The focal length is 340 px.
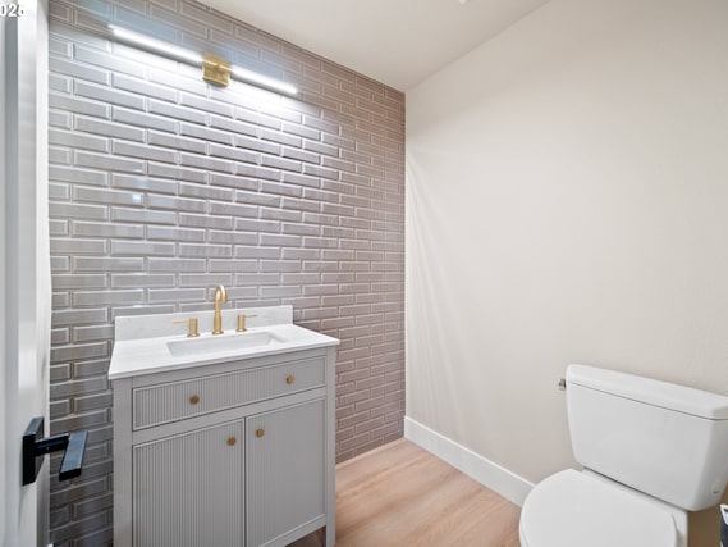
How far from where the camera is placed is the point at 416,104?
7.98 ft

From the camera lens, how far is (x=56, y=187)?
4.72 feet

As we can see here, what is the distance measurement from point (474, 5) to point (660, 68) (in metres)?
0.88

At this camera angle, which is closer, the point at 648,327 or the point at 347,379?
the point at 648,327

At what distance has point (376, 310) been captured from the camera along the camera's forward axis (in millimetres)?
2416

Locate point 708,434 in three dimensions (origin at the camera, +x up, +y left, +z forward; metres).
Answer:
(-0.51, -1.09, 1.04)

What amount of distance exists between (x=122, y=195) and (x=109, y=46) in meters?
0.64

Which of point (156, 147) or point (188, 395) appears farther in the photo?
point (156, 147)

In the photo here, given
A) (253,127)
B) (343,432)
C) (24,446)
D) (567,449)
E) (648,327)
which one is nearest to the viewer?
(24,446)

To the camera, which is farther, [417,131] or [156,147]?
[417,131]

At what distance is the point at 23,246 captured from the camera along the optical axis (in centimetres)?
53

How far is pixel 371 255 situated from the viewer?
238cm

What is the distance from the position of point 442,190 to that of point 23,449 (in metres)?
2.15

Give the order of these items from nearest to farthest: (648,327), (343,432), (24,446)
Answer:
(24,446)
(648,327)
(343,432)

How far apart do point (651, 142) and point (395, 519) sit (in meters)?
2.06

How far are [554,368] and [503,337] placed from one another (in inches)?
11.9

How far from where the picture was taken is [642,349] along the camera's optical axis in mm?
1346

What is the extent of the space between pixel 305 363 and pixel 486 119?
1652 millimetres

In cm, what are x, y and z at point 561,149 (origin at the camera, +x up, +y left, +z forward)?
(59, -95, 160)

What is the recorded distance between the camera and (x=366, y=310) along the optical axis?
2.36 m

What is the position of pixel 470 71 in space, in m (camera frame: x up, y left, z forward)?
(1.21, -0.64, 2.03)

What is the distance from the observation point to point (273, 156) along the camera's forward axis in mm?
1952

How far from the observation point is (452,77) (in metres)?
2.15
